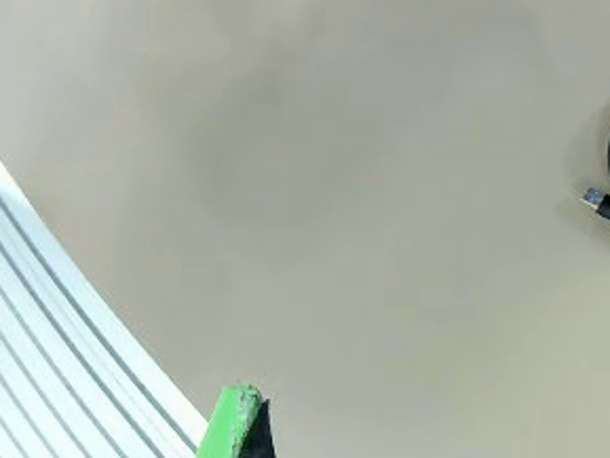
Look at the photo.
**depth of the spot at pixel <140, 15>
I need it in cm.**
61.2cm

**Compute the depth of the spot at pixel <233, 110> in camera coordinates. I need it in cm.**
56.2cm

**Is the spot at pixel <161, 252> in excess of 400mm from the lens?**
yes

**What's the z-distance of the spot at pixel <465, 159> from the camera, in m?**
0.500m

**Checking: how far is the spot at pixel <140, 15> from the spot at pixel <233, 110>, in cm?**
13.2cm

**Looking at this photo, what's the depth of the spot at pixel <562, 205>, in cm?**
47.3cm

